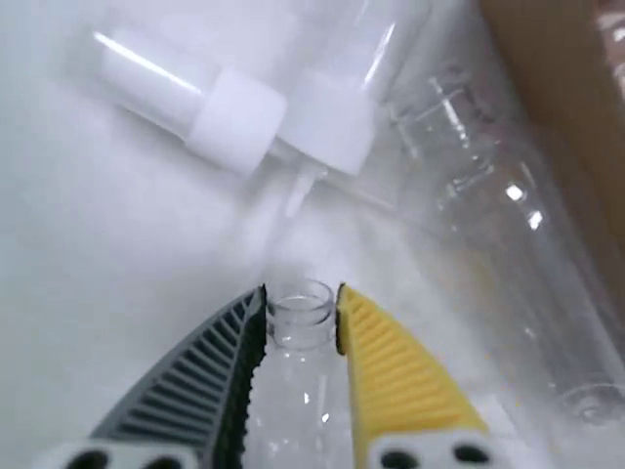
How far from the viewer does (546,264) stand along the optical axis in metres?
0.14

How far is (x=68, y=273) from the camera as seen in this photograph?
15.1 cm

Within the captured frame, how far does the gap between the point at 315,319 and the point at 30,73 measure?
110mm

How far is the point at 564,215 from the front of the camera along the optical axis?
0.453 ft

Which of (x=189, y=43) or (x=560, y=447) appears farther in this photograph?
(x=560, y=447)

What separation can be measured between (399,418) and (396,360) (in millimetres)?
18

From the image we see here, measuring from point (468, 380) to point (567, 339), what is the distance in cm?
3.7

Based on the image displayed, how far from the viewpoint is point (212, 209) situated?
140mm

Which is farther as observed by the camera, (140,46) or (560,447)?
(560,447)

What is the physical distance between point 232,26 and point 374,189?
0.06 meters

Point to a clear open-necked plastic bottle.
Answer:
(294,392)

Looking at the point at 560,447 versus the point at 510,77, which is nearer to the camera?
the point at 510,77

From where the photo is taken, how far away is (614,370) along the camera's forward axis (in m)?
0.16

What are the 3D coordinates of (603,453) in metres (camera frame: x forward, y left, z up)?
(0.170, -0.112, -0.084)

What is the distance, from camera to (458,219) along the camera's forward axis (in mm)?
141

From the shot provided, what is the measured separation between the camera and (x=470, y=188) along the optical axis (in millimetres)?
138

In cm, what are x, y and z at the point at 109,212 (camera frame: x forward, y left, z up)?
(14.2, 6.5, 0.7)

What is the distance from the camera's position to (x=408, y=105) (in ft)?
0.43
